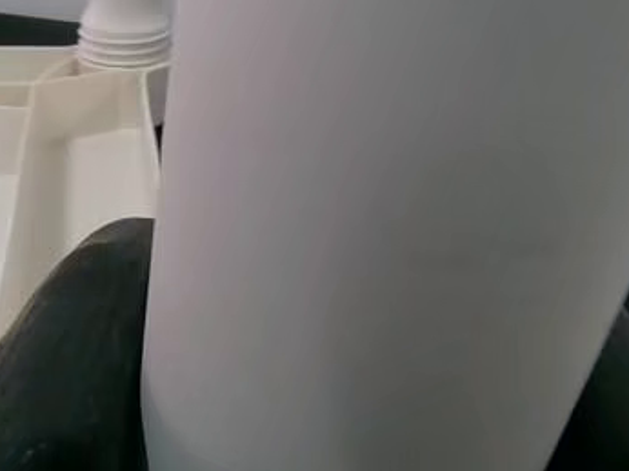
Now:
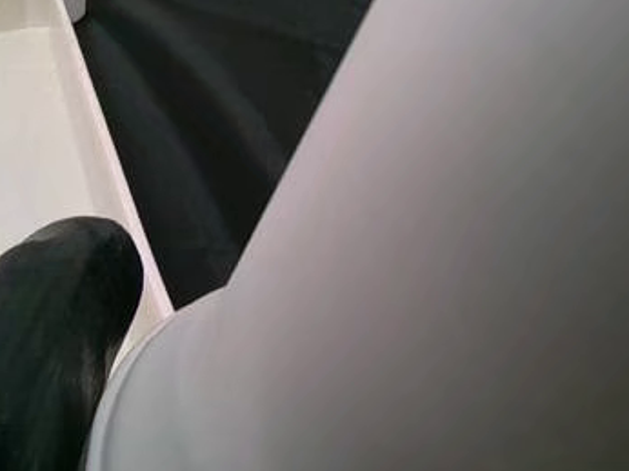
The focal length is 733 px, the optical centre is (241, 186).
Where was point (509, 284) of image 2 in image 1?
out of view
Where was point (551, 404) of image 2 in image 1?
out of view
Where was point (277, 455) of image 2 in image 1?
out of view
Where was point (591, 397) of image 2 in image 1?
out of view
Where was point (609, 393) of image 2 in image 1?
out of view
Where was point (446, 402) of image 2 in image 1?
out of view
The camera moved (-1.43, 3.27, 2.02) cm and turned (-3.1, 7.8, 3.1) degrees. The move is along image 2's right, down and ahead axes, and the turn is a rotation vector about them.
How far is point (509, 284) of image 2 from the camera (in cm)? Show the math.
Match in image 1: out of view, so can't triangulate
Depth ≈ 5.8 cm
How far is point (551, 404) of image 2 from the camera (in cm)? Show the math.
Match in image 1: out of view, so can't triangulate
Depth ≈ 6.2 cm
